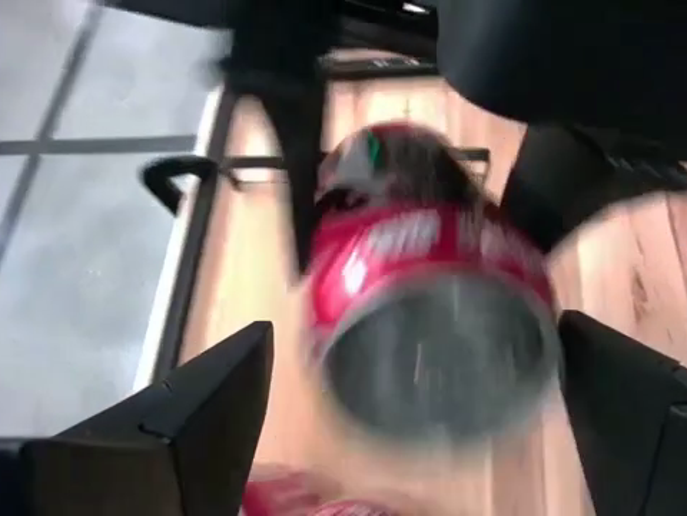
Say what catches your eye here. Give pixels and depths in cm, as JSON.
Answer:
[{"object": "can", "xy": [438, 310], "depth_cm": 9.9}]

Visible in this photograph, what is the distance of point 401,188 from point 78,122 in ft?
6.966

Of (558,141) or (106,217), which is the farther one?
(106,217)

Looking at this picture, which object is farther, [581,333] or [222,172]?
[222,172]

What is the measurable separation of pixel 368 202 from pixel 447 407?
0.175ft

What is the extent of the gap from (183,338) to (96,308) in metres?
1.172

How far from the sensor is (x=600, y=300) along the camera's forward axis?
0.433 m

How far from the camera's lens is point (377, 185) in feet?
0.401

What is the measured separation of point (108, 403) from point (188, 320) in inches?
41.93

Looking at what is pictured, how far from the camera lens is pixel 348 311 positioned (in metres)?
0.098

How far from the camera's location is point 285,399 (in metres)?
0.448

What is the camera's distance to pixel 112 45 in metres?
2.029

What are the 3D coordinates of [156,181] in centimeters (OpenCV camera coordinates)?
(-23.2, -9.5, 57.7)

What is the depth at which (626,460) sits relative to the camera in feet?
0.239

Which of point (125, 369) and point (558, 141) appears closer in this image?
point (558, 141)

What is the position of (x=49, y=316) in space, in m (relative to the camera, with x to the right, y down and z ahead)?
(-0.950, 0.188, 1.493)

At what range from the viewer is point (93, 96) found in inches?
75.14

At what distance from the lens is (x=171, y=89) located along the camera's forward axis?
1829 millimetres
